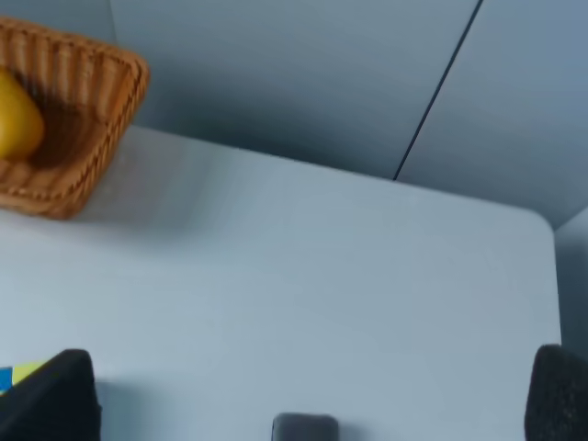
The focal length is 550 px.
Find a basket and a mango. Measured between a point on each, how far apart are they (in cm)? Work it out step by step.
Basket: pixel (93, 102), depth ≈ 60.1 cm
Mango: pixel (17, 118), depth ≈ 52.6 cm
Difference across the image ≈ 5.4 cm
Depth difference = 60.1 - 52.6 = 7.5 cm
Distance = √(difference across the image² + depth difference²) = √(5.4² + 7.5²) = 9.2 cm
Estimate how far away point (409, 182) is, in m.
0.78
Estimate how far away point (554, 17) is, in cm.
51.4
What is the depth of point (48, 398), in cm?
9.8
